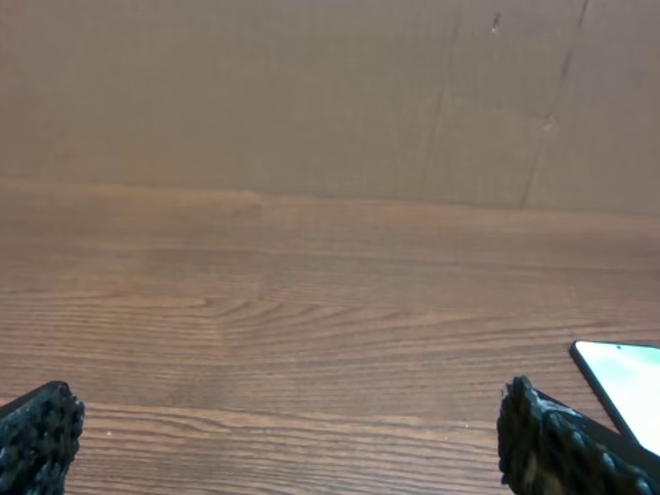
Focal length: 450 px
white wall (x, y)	white wall not found
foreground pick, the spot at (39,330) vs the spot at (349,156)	spot at (39,330)
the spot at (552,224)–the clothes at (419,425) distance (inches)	not in frame
